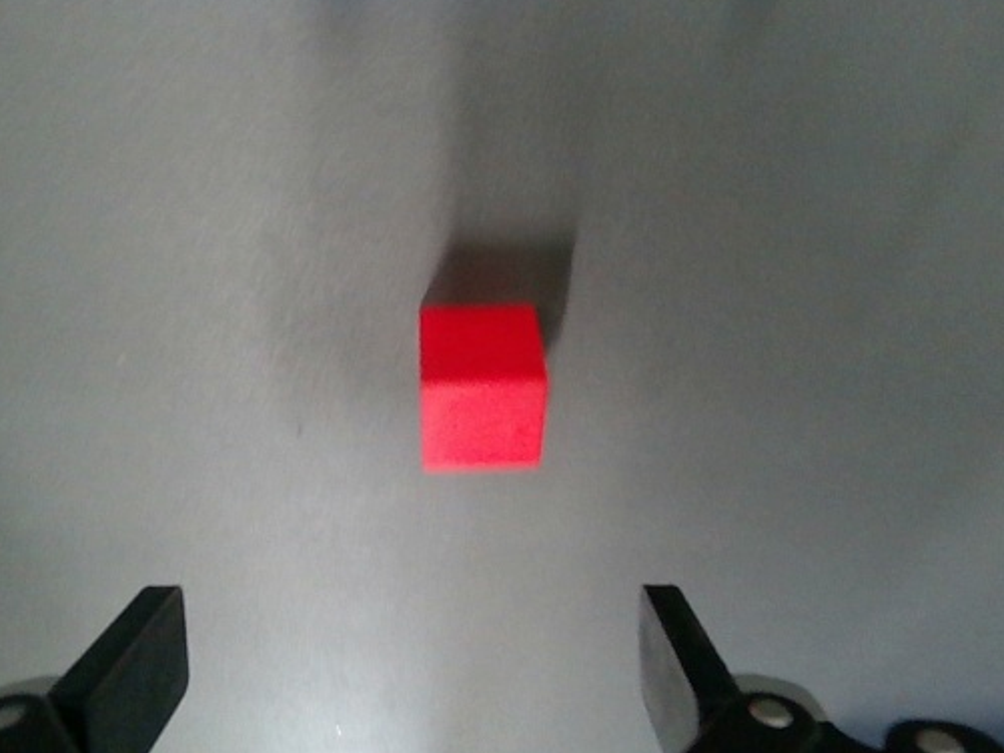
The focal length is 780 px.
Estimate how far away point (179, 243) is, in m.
0.224
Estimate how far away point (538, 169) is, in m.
0.212
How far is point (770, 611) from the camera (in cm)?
35.7
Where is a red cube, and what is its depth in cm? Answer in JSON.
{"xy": [485, 379], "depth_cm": 20.5}
